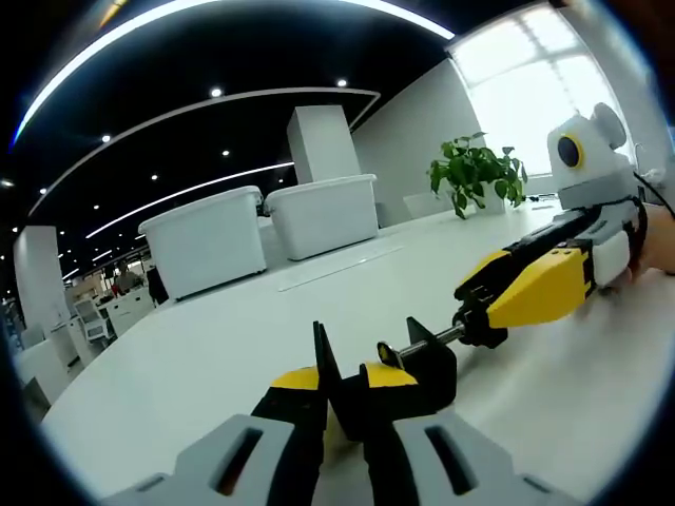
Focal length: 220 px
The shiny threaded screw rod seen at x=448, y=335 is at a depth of 10.0 cm.
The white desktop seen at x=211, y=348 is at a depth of 22.2 cm.
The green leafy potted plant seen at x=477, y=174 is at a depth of 64.3 cm.
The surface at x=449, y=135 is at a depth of 233.7 cm.
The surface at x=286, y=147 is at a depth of 418.7 cm.
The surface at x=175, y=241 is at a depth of 54.3 cm.
